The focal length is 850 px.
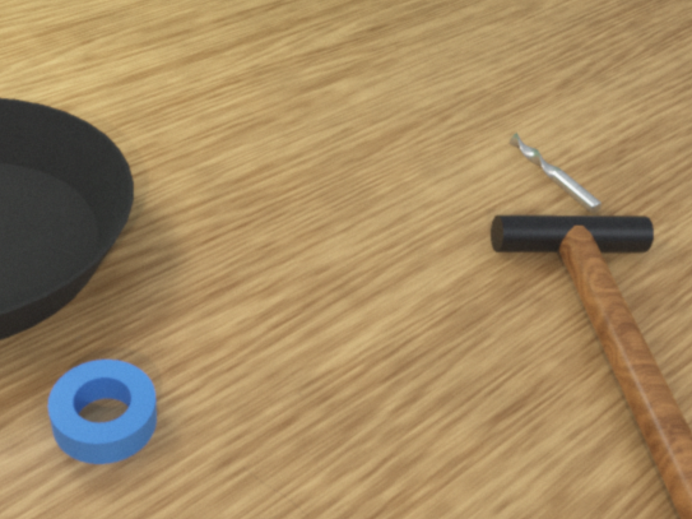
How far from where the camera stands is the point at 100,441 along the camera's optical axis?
442mm

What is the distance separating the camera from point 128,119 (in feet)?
2.299

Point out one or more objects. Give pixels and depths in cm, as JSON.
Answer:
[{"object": "hammer", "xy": [639, 375], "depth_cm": 52.0}]

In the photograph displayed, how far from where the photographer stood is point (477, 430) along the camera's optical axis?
1.653ft

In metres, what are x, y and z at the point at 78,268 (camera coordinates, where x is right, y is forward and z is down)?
(-0.179, 0.558, 0.006)

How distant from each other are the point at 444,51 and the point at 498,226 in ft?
0.948

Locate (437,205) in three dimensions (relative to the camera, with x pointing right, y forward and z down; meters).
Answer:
(0.069, 0.660, -0.041)

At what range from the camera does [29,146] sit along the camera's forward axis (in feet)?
2.062

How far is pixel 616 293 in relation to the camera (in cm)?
56.9

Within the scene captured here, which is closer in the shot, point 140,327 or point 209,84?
point 140,327

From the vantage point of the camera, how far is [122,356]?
512 millimetres

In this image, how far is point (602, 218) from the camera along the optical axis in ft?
2.054

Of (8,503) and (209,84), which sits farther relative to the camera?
(209,84)

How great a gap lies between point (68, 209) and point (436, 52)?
0.408 meters

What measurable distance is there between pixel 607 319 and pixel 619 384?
1.74 inches

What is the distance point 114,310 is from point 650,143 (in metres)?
0.483

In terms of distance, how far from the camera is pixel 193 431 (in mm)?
478
